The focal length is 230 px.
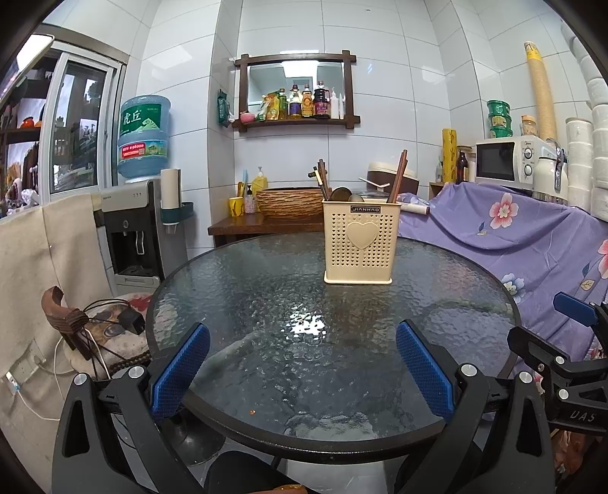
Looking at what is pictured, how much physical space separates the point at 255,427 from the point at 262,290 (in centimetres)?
28.2

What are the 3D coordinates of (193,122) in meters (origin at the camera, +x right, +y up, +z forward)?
(-0.538, 0.652, 0.914)

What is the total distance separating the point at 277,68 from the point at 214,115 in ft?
1.965

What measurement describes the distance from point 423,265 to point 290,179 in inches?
42.04

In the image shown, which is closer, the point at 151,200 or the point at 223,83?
the point at 151,200

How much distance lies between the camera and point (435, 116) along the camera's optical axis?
3.970ft

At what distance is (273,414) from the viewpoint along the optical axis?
181 millimetres

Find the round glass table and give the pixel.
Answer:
(265,304)

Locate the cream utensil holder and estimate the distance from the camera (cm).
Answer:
(361,245), 41.2 cm

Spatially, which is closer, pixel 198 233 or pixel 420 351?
pixel 420 351

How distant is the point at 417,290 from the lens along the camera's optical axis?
0.407m

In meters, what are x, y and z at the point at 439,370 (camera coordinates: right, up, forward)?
(0.049, -0.041, 0.066)

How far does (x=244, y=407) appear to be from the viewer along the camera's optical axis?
18.6cm

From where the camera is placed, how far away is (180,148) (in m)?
0.954

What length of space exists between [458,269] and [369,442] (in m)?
0.494

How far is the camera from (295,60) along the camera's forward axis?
1.115m

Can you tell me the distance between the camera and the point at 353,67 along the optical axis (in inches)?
44.56

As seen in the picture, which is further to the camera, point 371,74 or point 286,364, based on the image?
point 371,74

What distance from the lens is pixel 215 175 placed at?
1.092m
